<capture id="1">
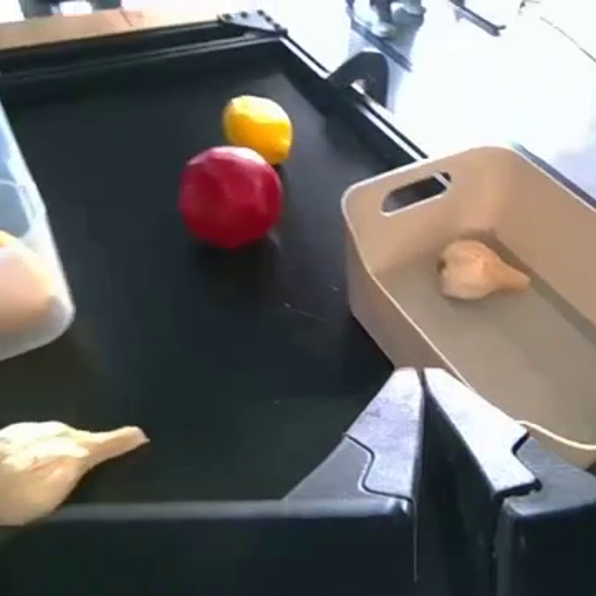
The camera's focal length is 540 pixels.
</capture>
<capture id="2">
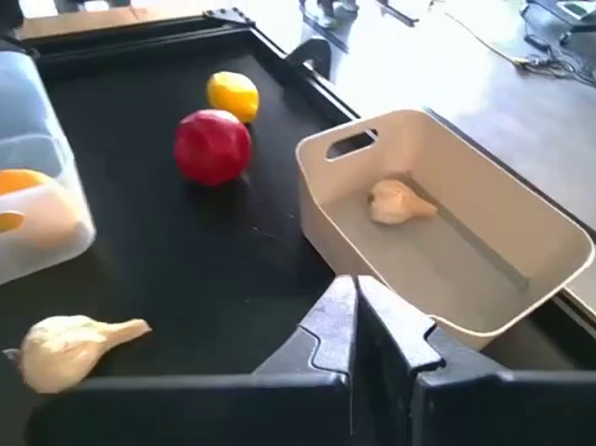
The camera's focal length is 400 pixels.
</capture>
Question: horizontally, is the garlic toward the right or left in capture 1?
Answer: right

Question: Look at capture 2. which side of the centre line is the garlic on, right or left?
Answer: right

